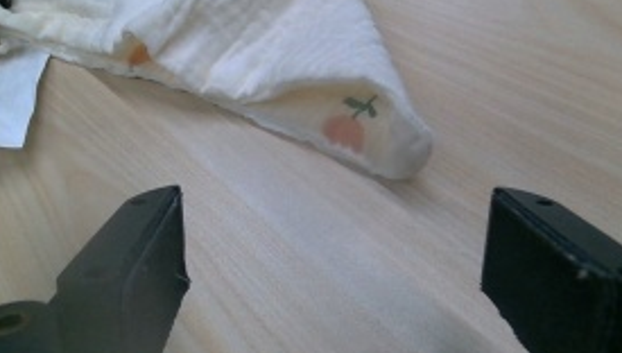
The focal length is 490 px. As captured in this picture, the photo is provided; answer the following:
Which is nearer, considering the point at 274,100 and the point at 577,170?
the point at 577,170

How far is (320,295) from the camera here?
139 mm

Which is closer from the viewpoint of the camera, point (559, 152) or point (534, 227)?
point (534, 227)

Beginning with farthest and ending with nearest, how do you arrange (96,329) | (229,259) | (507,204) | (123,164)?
(123,164) > (229,259) > (507,204) > (96,329)

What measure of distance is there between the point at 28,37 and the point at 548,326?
0.243 meters

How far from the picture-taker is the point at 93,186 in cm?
17.3

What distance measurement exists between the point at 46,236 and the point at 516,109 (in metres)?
0.165

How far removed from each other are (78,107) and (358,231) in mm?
129

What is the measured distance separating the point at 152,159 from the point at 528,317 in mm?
136

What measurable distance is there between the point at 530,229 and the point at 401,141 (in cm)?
7.6

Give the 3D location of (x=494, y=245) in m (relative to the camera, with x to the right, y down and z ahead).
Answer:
(0.036, 0.014, 0.097)

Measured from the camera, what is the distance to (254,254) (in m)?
0.149

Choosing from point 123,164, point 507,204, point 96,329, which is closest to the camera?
point 96,329

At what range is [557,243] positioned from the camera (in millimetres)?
78

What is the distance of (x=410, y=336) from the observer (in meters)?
0.129

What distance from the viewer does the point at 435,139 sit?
165 millimetres

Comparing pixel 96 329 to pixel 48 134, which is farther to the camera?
pixel 48 134

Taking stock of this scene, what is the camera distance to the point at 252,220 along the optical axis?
156 millimetres

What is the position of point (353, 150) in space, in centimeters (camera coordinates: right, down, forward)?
(1.4, -0.9, 16.6)

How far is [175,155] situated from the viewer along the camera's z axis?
17.7cm

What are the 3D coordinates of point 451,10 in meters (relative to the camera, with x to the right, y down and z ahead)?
(0.056, -0.067, 0.201)

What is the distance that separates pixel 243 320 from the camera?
13.8 cm
